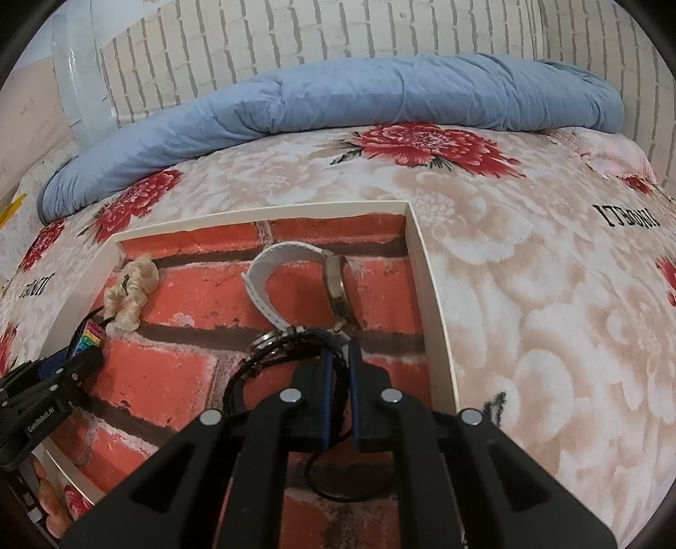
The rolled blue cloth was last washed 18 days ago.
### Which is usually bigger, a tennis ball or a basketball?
A basketball is bigger than a tennis ball.

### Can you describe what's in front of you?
A shallow tray with a brick-patterned base sits on a floral sheet, holding a few small accessories, with a rolled-up blue cloth behind it and black gripper parts in the foreground.

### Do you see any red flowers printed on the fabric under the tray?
Yes, the fabric has red flowers printed on it.

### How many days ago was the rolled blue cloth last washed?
18 days ago

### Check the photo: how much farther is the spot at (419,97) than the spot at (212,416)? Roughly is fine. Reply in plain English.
That's about 345 mm.

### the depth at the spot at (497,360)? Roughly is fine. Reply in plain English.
127 mm, roughly.

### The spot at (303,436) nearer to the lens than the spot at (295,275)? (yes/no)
yes

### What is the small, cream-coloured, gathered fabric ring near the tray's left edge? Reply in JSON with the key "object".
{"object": "scrunchie"}

